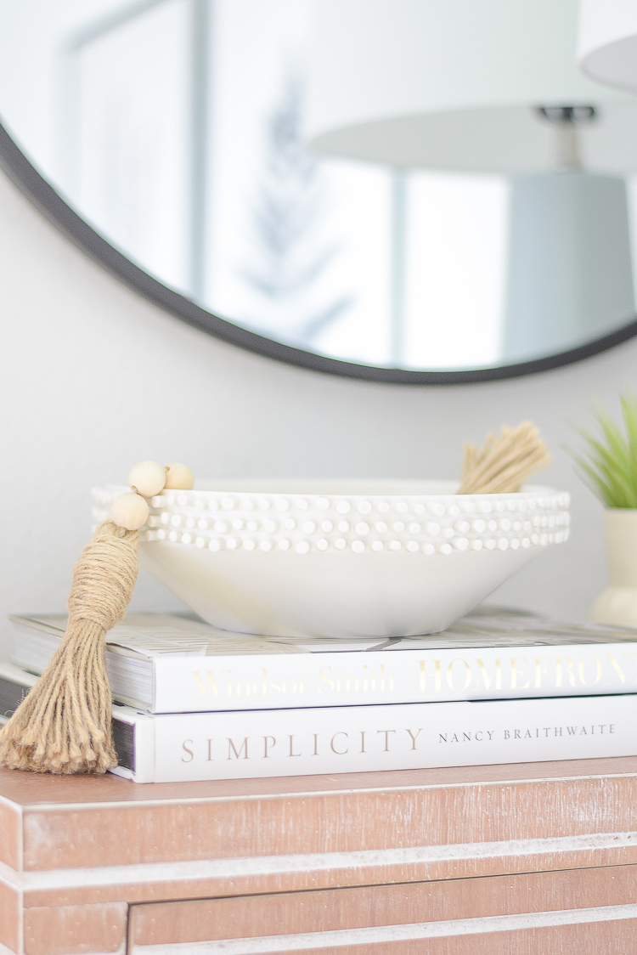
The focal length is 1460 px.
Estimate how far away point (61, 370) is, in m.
0.915
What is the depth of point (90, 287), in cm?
92.0
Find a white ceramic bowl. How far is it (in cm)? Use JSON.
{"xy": [342, 552], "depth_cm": 72.2}
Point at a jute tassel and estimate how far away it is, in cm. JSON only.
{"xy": [504, 460], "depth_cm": 83.0}
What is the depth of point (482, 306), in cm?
101.7
